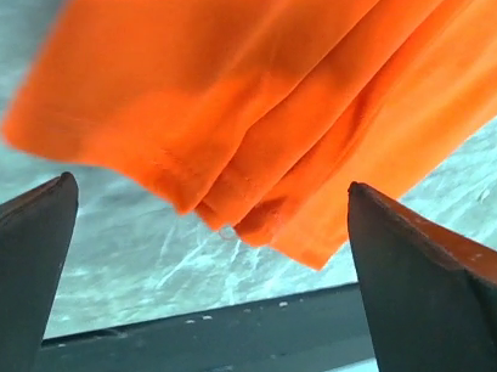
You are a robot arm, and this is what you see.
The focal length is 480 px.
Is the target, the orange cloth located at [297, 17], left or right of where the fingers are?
right
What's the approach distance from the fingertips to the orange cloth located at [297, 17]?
around 2.5 in
